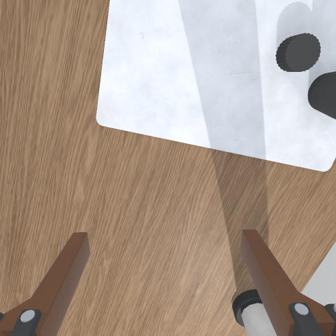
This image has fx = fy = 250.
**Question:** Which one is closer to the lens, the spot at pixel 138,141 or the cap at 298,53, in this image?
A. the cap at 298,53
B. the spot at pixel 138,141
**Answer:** A

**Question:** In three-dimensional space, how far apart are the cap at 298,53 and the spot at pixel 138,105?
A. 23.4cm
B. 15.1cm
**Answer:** A

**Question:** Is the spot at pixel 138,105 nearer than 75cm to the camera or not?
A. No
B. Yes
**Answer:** B

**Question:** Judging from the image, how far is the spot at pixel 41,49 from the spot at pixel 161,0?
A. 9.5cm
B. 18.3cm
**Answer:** B

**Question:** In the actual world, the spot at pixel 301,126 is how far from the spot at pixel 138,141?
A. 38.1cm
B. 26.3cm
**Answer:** B

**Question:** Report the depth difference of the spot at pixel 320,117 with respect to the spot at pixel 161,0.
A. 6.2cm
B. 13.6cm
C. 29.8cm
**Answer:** A

